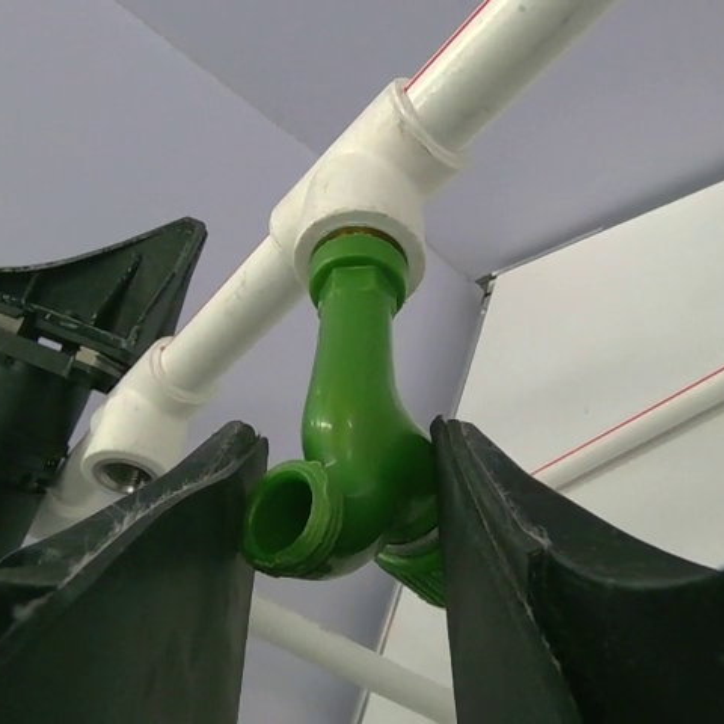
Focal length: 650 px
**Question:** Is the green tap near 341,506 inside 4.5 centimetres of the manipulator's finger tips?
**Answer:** yes

